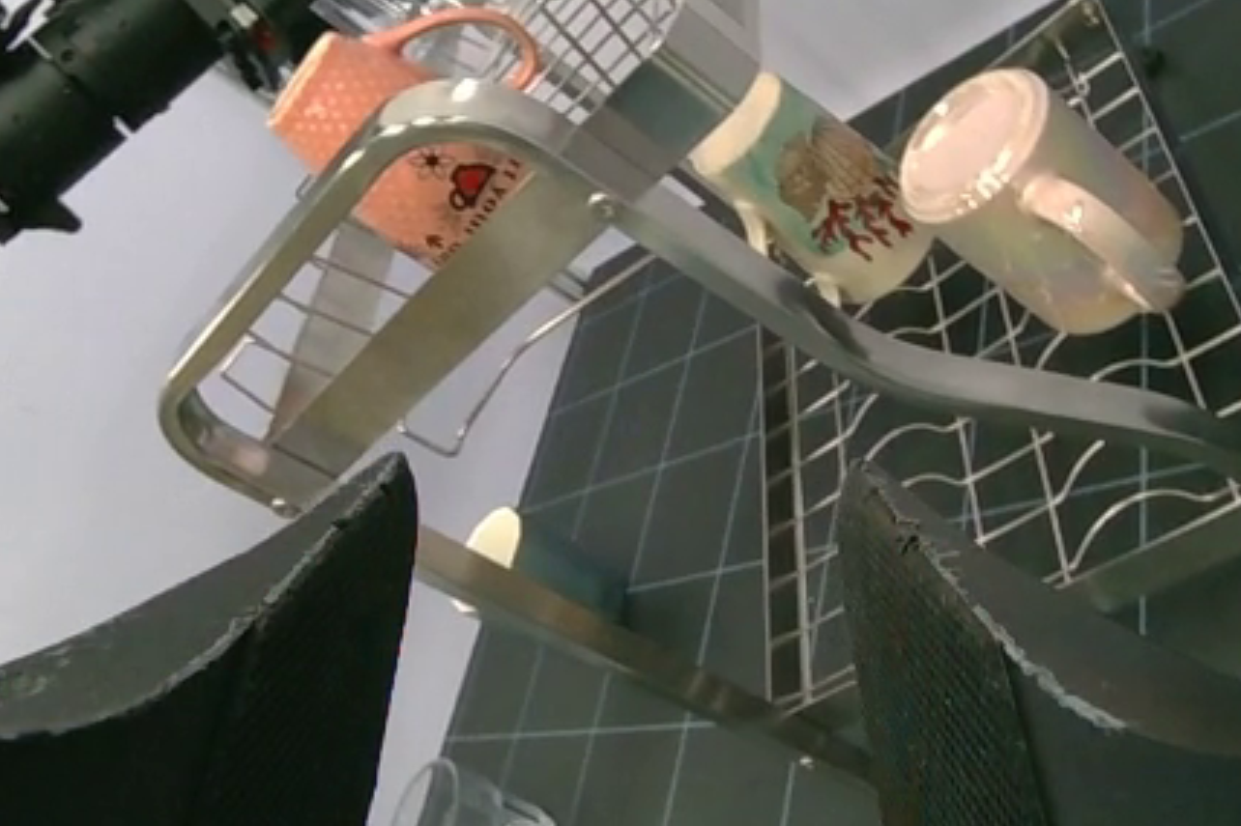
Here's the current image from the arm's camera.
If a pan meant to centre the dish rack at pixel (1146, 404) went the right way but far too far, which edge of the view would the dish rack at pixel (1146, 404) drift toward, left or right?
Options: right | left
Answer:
left
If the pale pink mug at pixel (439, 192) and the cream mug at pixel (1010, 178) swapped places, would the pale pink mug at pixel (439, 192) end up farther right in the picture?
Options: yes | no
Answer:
yes
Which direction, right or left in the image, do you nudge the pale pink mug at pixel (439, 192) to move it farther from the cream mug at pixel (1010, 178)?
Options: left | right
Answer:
left
